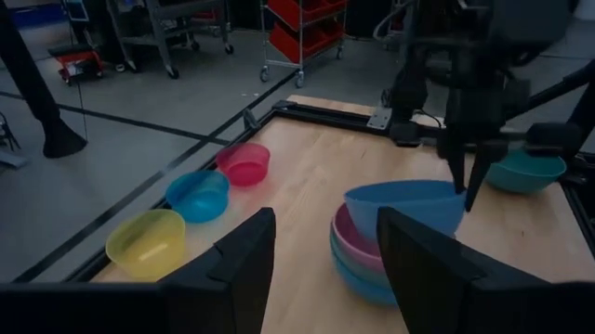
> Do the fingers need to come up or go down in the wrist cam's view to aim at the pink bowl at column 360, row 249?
Down
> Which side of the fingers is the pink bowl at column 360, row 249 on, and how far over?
7.1 centimeters right
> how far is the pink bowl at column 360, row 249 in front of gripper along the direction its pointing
About 24.9 centimeters
